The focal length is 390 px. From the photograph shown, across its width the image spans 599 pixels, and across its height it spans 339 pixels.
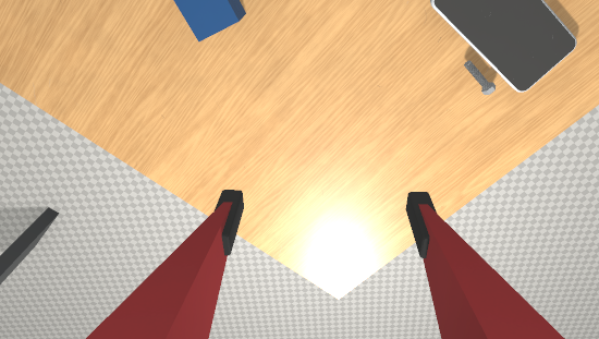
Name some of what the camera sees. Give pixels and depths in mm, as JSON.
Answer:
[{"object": "bolt", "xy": [480, 79], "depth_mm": 392}, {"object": "phone", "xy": [503, 17], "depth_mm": 362}, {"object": "block", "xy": [209, 5], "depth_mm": 336}]

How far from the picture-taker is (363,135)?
442mm

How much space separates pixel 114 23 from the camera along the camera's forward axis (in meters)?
0.388

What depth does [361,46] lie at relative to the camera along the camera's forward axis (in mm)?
390

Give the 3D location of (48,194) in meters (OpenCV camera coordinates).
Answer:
(-0.942, 0.091, 1.505)

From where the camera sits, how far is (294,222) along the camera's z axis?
511 mm

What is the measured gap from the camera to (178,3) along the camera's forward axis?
336mm

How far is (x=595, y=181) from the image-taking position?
1.393m

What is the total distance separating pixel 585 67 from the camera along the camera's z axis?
1.283ft

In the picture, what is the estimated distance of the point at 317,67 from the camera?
15.85 inches

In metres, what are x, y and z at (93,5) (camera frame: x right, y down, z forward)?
(-0.200, -0.160, 0.380)
